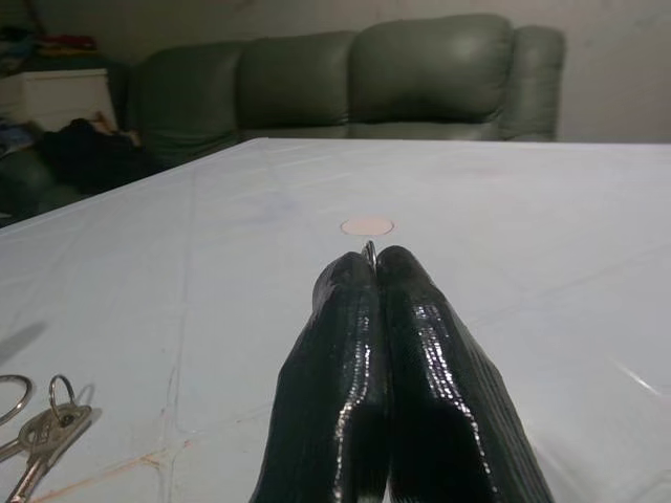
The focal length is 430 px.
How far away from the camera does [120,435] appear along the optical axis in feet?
0.634

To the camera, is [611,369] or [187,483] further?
[611,369]

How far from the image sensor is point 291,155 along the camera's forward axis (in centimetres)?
71.4

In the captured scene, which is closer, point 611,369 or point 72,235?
point 611,369

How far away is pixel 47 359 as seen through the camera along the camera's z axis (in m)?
0.248

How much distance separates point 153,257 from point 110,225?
0.403ft

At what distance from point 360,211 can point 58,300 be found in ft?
0.904

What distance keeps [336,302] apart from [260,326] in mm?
202

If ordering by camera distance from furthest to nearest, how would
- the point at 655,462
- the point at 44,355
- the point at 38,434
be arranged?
the point at 44,355 > the point at 38,434 > the point at 655,462

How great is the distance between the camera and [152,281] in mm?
330

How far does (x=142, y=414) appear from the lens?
0.204m

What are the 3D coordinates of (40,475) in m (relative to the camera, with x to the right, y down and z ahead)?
(-0.121, 0.095, 0.177)

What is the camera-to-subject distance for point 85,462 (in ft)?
0.593

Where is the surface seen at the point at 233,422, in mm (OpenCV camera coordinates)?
(-46, 81, 195)

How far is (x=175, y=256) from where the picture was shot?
0.371 meters

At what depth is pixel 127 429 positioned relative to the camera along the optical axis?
7.72 inches

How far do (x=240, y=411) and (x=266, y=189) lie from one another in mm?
372
